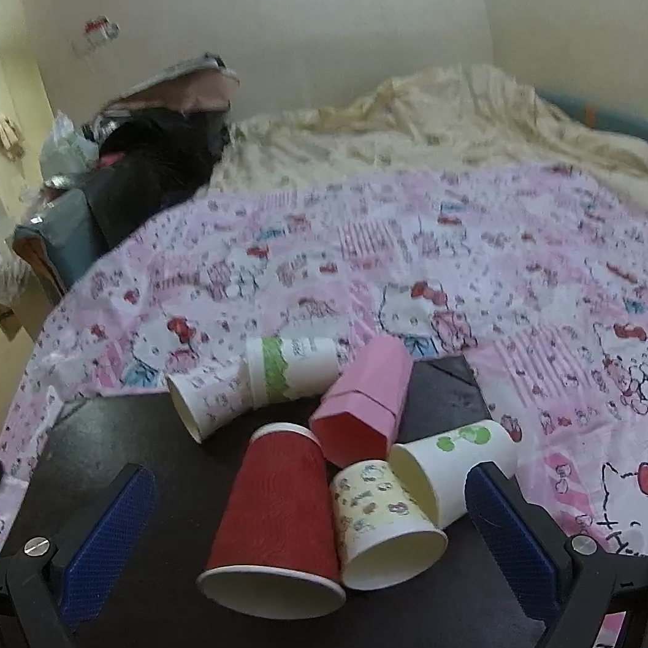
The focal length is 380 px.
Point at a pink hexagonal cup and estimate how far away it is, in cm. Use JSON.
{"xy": [354, 422], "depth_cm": 26.8}
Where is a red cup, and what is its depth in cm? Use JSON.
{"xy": [271, 563], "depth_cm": 17.3}
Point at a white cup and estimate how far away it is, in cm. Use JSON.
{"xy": [432, 466], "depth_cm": 22.1}
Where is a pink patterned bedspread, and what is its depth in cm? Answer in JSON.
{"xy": [632, 384], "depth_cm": 28.4}
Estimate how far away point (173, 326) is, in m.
0.488
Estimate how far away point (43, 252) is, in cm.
50.7
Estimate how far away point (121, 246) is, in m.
0.596
